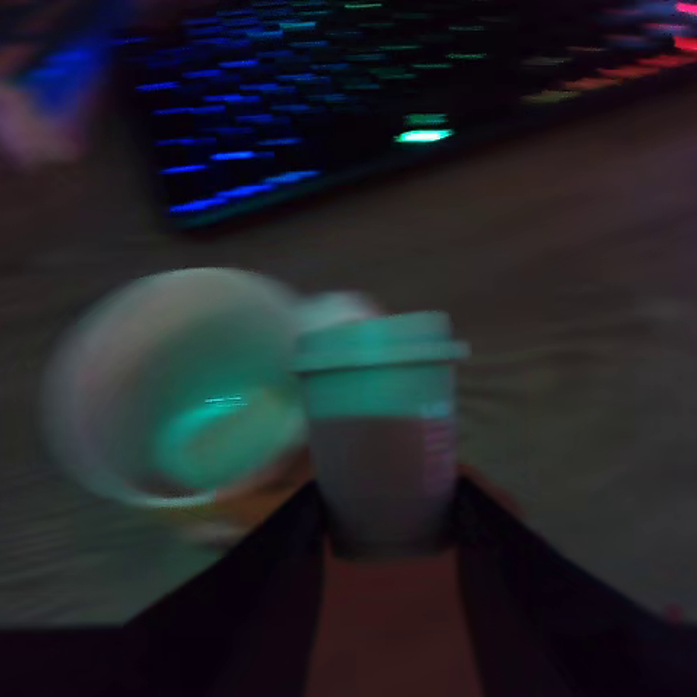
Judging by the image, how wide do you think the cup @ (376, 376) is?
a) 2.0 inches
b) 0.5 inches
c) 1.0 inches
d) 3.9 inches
c
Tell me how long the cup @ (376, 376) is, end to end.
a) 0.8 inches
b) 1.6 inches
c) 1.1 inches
b
